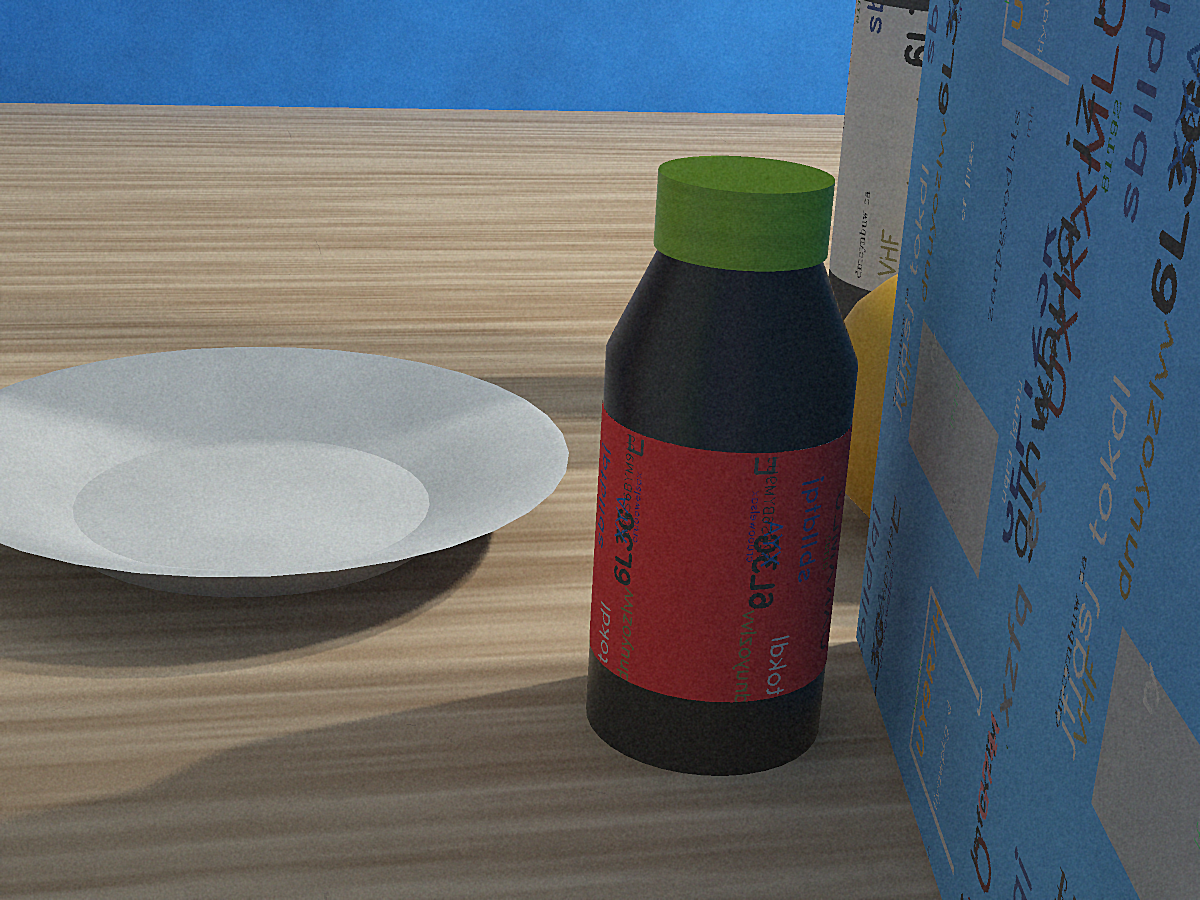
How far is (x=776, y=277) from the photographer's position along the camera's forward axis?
28.9 cm

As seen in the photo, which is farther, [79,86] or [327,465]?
[79,86]

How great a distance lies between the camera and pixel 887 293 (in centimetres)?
39.7

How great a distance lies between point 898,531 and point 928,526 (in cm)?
2.5

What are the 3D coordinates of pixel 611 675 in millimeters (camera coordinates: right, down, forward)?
(2, 41, 316)

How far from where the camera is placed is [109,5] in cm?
87.3

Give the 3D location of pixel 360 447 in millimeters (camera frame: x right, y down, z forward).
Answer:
(-61, -1, 443)

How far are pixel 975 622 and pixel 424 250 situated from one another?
41.4cm

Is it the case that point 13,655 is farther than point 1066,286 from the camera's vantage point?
Yes

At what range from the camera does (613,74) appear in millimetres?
940

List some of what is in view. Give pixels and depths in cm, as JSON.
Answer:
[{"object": "bottle", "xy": [722, 475], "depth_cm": 29.2}]

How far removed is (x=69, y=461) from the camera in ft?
1.367

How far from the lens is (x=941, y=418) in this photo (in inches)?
11.62

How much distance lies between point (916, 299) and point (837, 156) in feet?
1.827

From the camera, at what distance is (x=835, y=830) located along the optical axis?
29.8cm

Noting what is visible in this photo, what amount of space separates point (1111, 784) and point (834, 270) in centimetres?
30.2

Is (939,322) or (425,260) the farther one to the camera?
(425,260)

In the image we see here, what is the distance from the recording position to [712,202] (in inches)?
11.20
